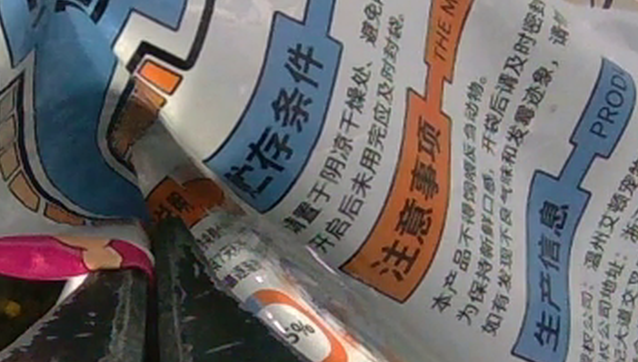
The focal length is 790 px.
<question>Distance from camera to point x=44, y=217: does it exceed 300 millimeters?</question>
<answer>no</answer>
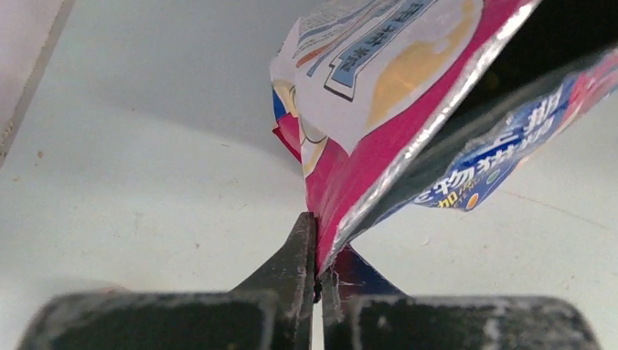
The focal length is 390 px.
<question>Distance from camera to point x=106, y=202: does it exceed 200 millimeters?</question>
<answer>yes</answer>
